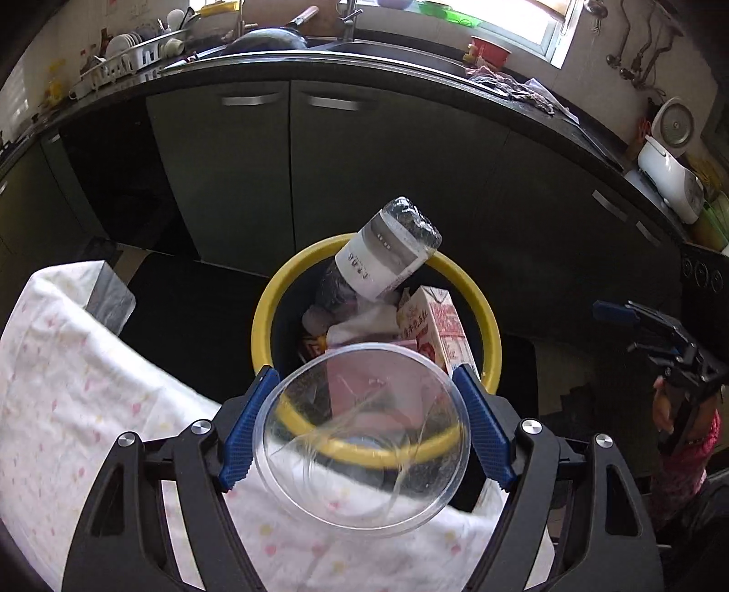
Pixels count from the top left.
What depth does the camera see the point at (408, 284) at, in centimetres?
33.3
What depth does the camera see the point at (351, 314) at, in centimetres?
28.5
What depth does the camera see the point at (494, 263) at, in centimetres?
67.1
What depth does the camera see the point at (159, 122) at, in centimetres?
44.3
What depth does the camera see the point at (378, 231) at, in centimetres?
24.6
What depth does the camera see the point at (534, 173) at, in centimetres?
43.3
